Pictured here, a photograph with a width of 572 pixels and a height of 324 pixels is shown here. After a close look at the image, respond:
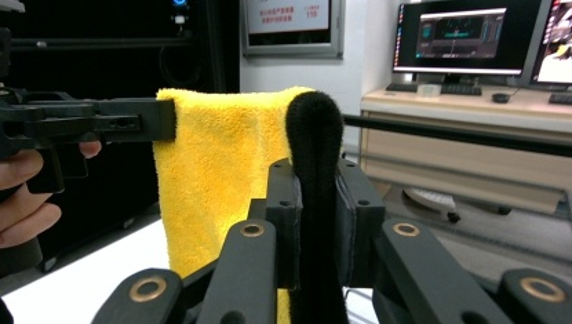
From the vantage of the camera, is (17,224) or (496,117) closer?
(17,224)

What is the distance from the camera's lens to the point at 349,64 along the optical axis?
4.757 ft

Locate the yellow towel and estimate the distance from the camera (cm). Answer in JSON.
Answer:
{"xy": [214, 168], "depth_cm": 17.6}

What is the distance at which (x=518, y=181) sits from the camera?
1.219 metres

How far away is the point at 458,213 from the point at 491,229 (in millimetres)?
181

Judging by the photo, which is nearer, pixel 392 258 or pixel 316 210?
pixel 392 258

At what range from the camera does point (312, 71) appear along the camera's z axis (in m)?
1.576

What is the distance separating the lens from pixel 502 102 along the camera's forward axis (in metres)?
1.232

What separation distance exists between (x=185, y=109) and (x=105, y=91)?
1.433 metres

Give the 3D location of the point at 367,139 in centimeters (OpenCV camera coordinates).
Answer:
(42.6, -11.6, 157.2)

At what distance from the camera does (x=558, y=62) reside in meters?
1.290

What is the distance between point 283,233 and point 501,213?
7.219 feet

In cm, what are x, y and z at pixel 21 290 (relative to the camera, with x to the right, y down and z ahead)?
(-45.0, 21.8, 50.7)

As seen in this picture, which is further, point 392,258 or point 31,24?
point 31,24

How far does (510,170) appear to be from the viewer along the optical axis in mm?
1226

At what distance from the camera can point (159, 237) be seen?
2.093 ft

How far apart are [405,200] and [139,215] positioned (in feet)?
5.602

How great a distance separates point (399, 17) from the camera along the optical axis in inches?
65.19
